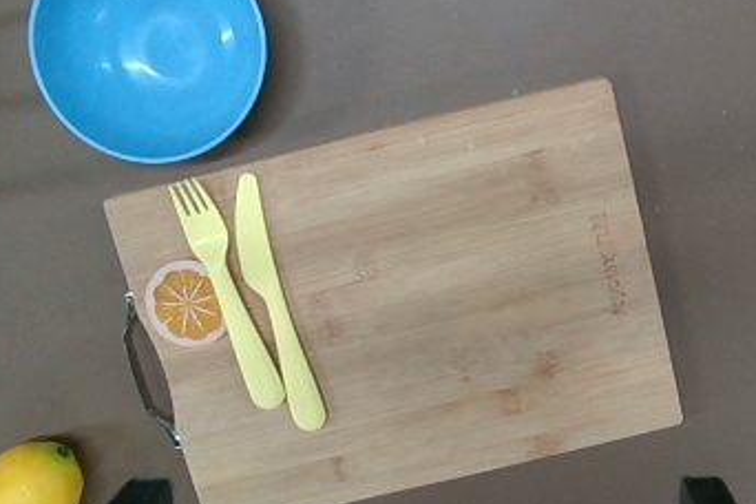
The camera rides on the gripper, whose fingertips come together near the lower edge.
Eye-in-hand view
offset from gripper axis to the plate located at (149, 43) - 19.3 cm to the left and 11.0 cm up
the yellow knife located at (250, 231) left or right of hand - left
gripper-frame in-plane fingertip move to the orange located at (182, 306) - 18.1 cm to the left and 5.5 cm down
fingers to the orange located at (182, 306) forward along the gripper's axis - 37.5 cm
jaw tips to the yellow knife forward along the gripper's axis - 37.3 cm
